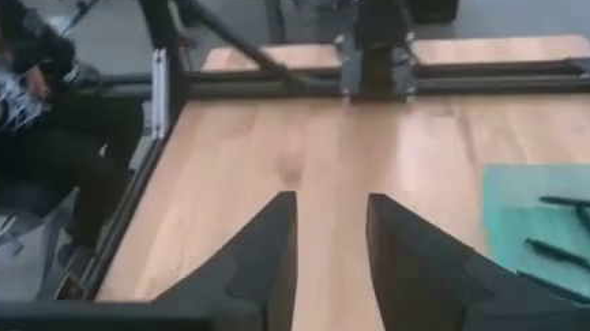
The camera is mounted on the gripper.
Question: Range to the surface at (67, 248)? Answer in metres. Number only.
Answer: 0.56

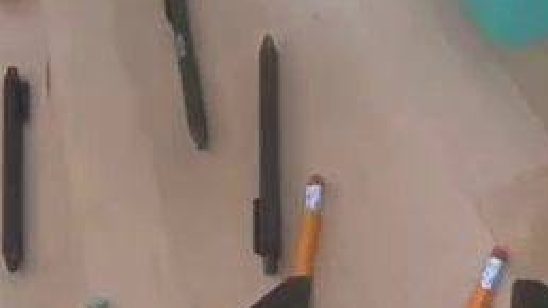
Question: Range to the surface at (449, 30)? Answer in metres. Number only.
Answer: 0.36

